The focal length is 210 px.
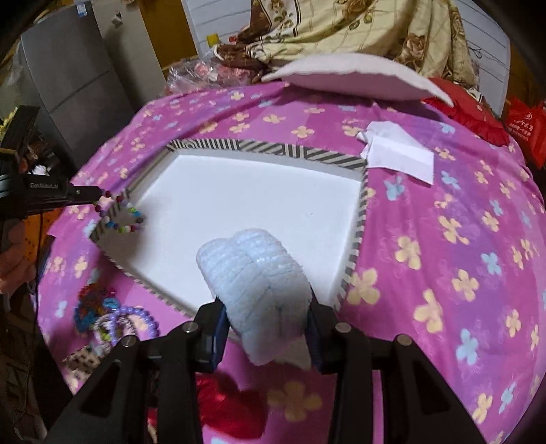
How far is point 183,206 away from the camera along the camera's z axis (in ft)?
0.896

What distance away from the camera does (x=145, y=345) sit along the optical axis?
67mm

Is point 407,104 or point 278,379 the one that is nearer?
point 278,379

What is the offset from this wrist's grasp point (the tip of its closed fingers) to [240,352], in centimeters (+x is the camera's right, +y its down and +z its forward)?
(-2.1, 6.7, 3.2)

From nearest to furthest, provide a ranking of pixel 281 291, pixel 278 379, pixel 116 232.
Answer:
1. pixel 281 291
2. pixel 278 379
3. pixel 116 232

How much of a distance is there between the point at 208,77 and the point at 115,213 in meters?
0.803

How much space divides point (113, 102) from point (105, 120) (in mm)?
134

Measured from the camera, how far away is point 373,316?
0.155m

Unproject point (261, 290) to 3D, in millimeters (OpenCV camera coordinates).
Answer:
(-1, 27, 97)

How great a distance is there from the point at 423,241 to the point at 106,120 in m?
1.590

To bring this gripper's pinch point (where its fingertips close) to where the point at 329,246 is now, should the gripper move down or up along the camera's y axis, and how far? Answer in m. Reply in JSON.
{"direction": "up", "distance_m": 0.023}

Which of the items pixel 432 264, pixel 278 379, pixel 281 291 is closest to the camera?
pixel 281 291

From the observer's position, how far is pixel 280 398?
0.434ft

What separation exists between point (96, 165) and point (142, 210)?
0.441 metres

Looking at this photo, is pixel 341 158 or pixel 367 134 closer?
pixel 341 158

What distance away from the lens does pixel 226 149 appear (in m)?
0.304

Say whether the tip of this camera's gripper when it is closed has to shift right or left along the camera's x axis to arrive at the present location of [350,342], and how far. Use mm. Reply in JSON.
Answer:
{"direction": "right", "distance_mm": 31}

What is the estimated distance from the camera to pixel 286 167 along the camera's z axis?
0.914 ft

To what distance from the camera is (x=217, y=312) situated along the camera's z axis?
0.290 feet

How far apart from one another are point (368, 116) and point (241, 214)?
13.62 inches

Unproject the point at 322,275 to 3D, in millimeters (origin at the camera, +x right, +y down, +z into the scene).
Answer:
(56, 39, 187)

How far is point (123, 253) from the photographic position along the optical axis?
0.805 ft

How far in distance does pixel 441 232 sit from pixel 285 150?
0.749 ft

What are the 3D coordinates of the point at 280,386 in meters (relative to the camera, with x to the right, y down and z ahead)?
(0.014, 0.126, 0.139)

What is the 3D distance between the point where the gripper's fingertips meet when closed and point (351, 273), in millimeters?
67

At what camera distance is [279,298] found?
0.096 m

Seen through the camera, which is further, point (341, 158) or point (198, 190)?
point (198, 190)
